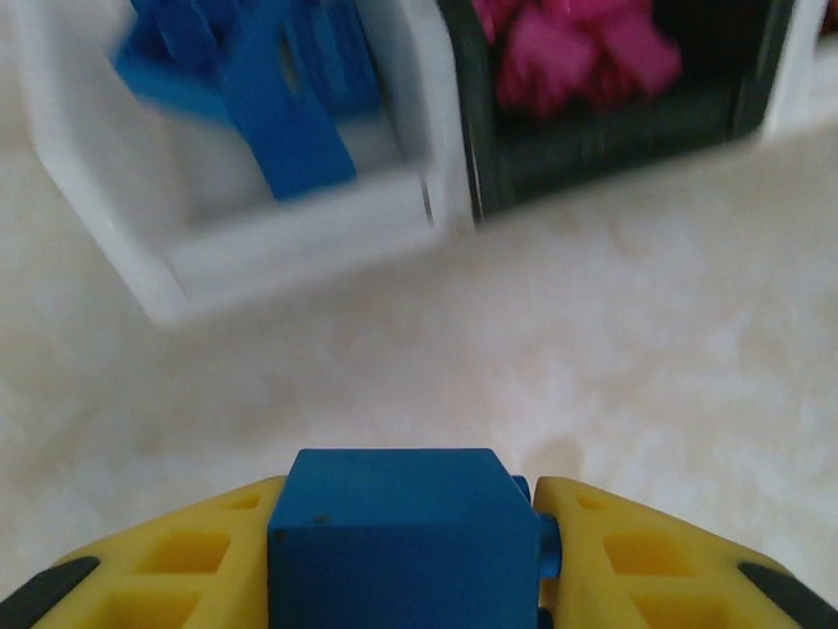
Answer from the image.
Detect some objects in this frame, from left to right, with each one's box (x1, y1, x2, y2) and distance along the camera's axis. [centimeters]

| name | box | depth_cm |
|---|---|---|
| white plastic bin | [16, 0, 473, 324] | 21.6 |
| black plastic bin | [437, 0, 795, 220] | 19.0 |
| pink toy brick | [496, 5, 598, 117] | 20.1 |
| pink toy brick | [580, 68, 613, 113] | 21.5 |
| pink toy brick | [598, 10, 682, 97] | 20.4 |
| pink toy brick | [600, 58, 638, 106] | 20.8 |
| white plastic bin | [765, 0, 838, 139] | 19.2 |

